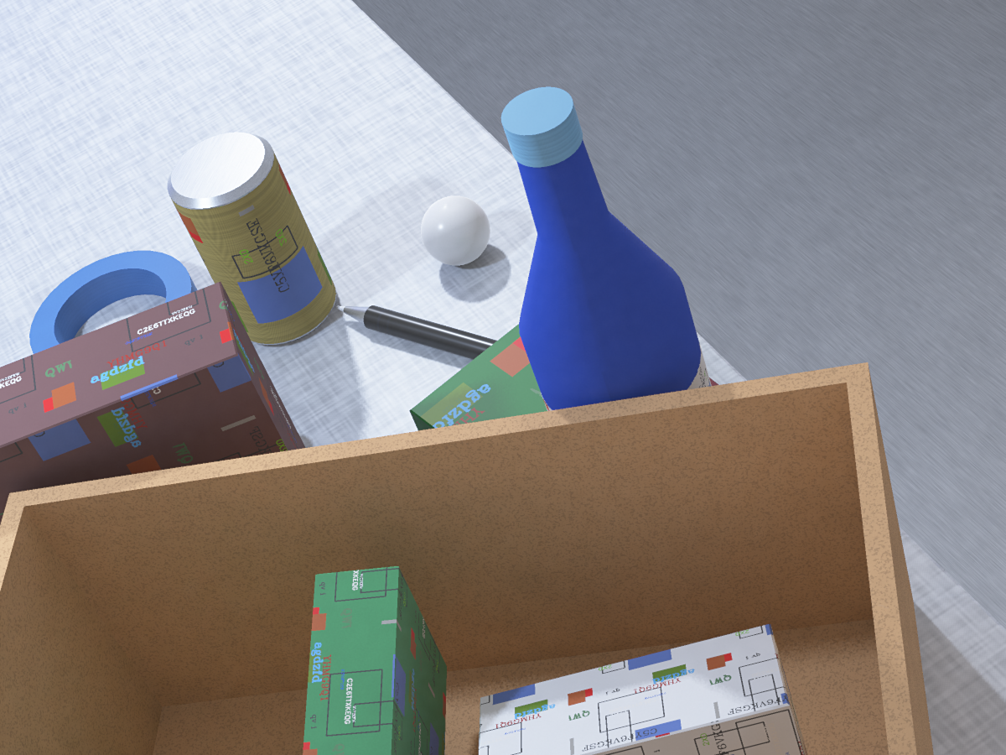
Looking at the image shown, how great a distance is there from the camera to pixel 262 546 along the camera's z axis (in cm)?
90.1

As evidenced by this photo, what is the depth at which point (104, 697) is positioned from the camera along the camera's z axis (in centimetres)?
93.8

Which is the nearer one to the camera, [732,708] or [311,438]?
[732,708]

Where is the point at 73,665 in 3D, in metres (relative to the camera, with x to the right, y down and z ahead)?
(-0.205, 0.137, 0.911)

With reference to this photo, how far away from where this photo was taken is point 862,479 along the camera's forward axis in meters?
0.77

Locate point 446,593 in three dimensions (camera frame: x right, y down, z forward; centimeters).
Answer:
(-2.7, 10.4, 92.1)

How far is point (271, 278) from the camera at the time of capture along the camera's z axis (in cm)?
113.8

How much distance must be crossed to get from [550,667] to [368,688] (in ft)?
0.56

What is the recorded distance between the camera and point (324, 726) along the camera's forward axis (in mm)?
795

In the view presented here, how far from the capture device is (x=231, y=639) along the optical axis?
0.96 metres

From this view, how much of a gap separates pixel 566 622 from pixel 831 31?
64.98 inches

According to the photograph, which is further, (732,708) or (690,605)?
(690,605)

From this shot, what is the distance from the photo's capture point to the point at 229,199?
1094 millimetres

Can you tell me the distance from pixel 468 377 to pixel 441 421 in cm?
3.2

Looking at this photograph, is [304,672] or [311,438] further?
[311,438]

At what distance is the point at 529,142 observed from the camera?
764 mm

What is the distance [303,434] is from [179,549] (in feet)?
0.73
